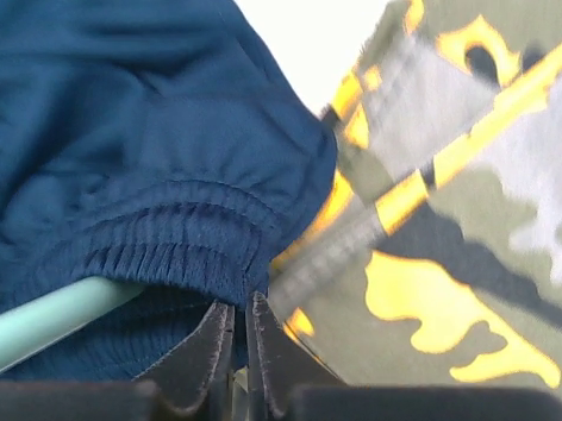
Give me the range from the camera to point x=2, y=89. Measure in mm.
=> Around 204 mm.
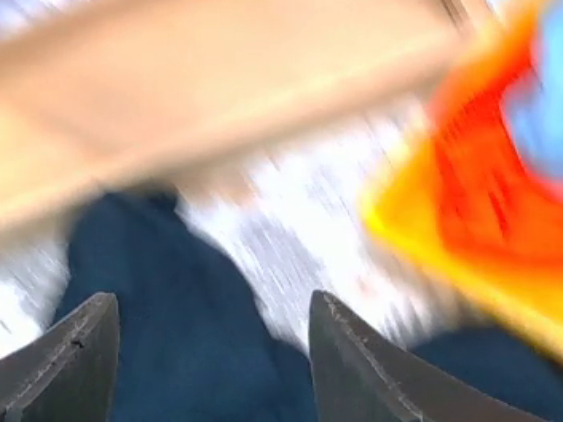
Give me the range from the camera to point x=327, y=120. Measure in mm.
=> Around 524 mm.
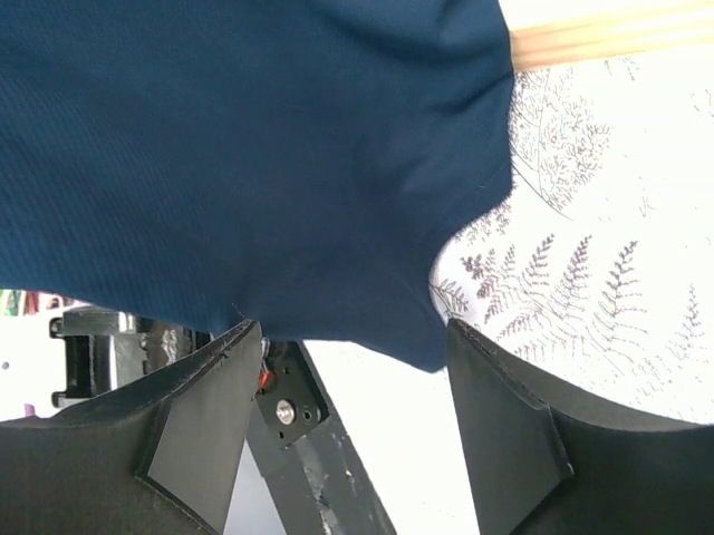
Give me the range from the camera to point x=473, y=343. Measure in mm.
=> Around 117 mm.
